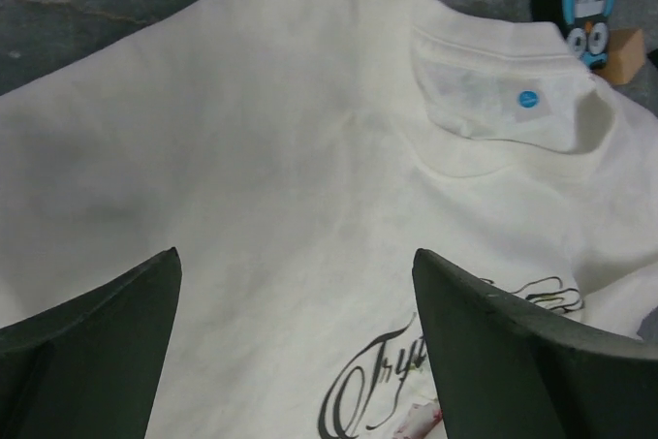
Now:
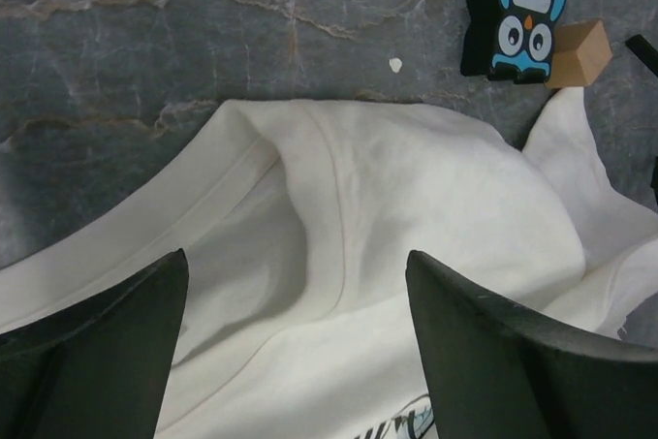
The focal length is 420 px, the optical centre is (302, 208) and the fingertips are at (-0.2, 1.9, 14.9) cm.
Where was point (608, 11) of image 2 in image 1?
[638, 24]
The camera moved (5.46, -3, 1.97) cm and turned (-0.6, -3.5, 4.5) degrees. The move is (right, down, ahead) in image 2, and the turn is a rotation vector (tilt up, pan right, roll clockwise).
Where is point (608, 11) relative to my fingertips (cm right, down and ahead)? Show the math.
Same point in image 1: (638, 24)
Lens distortion: small
Corrected for the turn = (638, 24) rotated by (0.6, 3.5, -4.5) degrees = (667, -19)
Disparity in x = 667 - 608 = 59 px
Pixels from centre = 667 - 302 = 365 px
Depth = (focal length * move right - pixels from centre * move ahead) / disparity = (420 * 5.46 - 365 * 1.97) / 59 = (2293.2 - 719.05) / 59 = 1574.15 / 59 = 26.7 cm
Right of the camera ≈ 19.7 cm
Down from the camera ≈ -12.7 cm
Offset = (right, down, depth) - fingertips = (19.7, -12.7, 26.7) - (-0.2, 1.9, 14.9) = (19.9, -14.6, 11.8) cm
Would closing now pinch that exact spot? no
